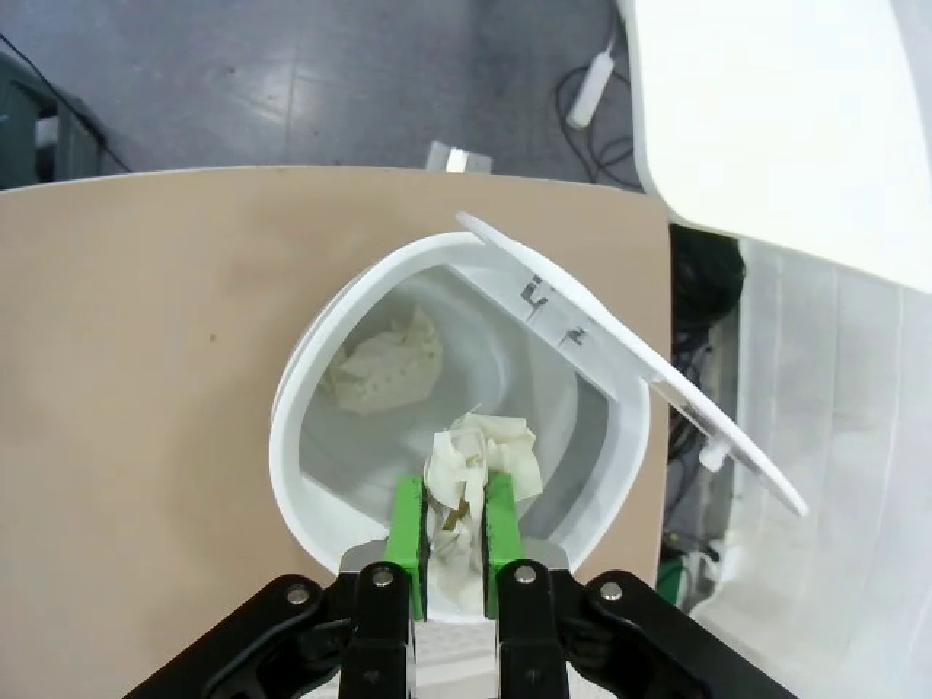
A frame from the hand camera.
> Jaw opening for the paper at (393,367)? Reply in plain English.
It measures about 42 millimetres.
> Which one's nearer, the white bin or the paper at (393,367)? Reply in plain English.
That's the white bin.
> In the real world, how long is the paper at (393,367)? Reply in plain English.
That's around 63 millimetres.
